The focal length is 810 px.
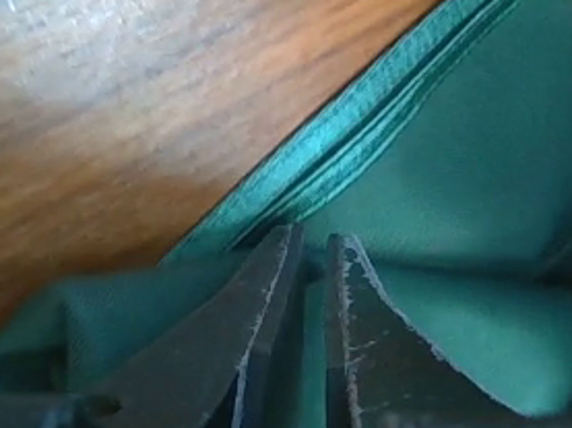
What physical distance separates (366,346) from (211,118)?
5.7cm

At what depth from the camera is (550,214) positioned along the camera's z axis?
0.22 m

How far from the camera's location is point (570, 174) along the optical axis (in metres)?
0.22

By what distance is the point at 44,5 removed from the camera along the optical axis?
11.2 centimetres

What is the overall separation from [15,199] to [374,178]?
7.5 centimetres

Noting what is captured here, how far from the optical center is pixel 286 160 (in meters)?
0.15

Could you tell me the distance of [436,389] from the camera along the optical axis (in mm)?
81

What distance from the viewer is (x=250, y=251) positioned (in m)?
0.13

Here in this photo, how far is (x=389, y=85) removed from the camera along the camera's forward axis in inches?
6.33

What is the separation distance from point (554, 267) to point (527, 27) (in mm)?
69

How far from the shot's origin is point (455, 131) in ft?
0.59

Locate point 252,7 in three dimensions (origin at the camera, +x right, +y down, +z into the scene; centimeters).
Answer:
(-0.6, -3.5, 13.3)

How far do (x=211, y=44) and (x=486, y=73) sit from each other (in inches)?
2.99

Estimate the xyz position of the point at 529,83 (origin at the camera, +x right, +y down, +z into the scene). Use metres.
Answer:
(0.060, -0.032, 0.192)

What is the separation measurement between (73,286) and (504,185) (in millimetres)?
114

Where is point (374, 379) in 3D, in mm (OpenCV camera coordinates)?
(9, 17, 84)

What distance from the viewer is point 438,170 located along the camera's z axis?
181mm

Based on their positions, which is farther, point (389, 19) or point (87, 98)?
point (389, 19)
